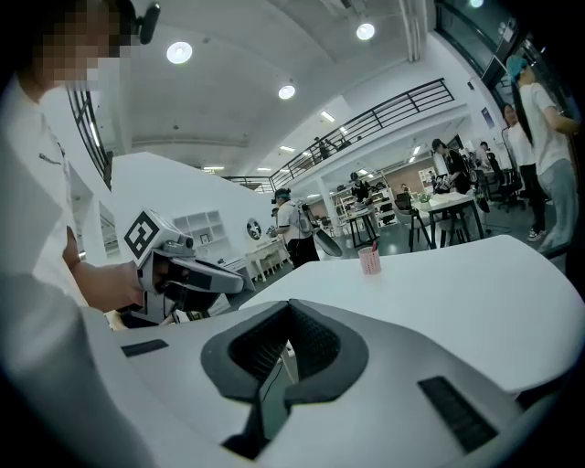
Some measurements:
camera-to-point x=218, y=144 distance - 4.81 meters.
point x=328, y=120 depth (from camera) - 4.34 meters.
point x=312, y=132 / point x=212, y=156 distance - 4.44 meters.
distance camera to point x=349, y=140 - 3.94 meters.
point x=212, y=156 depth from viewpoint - 5.31 meters.
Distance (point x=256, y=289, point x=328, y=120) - 6.11 meters.
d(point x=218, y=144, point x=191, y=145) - 1.10 meters.
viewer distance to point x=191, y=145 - 4.37 meters.
